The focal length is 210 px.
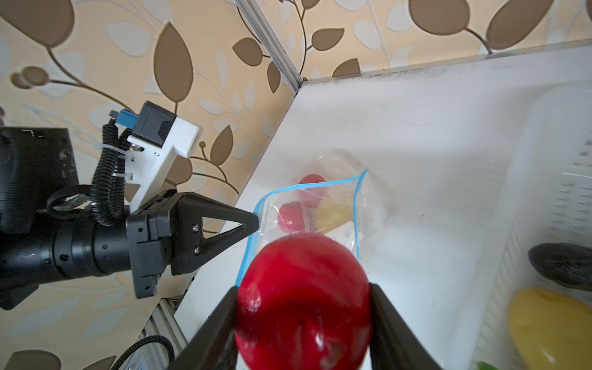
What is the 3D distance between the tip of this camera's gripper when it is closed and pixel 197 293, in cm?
51.1

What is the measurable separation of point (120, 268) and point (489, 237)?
1.075 ft

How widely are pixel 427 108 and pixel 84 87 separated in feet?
2.100

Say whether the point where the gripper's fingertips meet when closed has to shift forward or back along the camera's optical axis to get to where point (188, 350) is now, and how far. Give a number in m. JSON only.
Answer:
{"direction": "back", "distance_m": 0.038}

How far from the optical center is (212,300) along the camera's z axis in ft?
1.501

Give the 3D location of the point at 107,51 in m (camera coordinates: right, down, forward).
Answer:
(-0.372, -0.227, 0.393)

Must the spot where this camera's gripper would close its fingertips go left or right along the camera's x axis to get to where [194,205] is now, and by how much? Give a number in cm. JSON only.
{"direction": "left", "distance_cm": 10.1}

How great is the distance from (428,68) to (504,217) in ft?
1.232

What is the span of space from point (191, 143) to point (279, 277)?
157mm

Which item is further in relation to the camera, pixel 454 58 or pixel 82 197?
pixel 454 58

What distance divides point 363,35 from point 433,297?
516 millimetres

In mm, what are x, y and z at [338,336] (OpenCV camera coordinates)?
(12, 52, 73)

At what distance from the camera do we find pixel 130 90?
0.427 metres

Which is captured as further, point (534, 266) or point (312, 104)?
point (312, 104)

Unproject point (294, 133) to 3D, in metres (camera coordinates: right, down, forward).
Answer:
(-0.026, -0.121, 0.584)

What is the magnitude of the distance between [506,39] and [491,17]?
5.1cm

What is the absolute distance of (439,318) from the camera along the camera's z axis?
0.256m

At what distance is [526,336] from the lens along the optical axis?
0.185 metres

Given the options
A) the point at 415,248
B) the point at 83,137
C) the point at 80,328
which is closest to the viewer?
the point at 415,248

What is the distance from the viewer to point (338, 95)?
1.854 feet

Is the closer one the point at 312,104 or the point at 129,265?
the point at 129,265

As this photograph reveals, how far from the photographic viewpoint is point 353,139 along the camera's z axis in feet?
1.515

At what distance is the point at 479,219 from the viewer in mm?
281

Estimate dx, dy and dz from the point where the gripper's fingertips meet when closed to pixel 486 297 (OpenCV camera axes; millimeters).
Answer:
(152, 41, 77)

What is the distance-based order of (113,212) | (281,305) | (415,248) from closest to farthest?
(281,305)
(113,212)
(415,248)

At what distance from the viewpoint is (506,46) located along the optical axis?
38.6 cm

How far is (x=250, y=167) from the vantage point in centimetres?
67.7
